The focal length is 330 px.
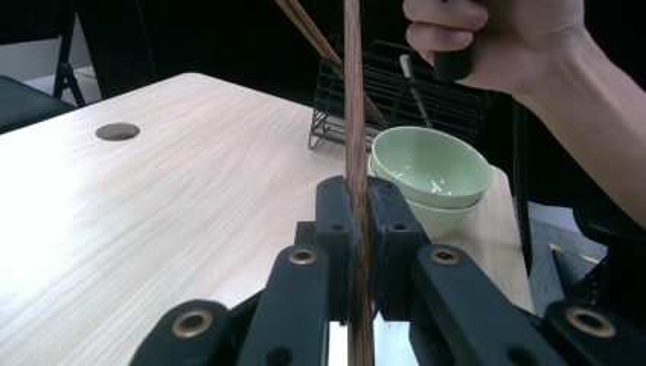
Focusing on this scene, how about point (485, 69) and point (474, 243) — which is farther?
point (474, 243)

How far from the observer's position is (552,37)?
202 millimetres

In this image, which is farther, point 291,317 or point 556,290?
point 556,290

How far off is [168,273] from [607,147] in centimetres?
35.1

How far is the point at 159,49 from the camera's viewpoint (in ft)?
4.61

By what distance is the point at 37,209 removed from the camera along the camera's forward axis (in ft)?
0.99

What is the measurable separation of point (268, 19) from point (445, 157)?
1.00 metres

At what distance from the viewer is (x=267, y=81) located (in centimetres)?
128.6

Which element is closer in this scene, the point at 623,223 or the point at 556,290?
the point at 623,223

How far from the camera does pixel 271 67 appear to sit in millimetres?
1247

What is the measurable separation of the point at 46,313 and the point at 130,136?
253mm

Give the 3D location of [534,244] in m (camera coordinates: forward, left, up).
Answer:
(1.499, -0.961, -0.283)

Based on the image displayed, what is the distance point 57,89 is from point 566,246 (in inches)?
80.98

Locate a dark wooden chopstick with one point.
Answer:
[354, 115]

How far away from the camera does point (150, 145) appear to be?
1.362 ft

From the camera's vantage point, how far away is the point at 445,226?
1.048ft

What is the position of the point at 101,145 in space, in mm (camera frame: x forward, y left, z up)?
(397, 269, 45)

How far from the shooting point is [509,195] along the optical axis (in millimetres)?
468
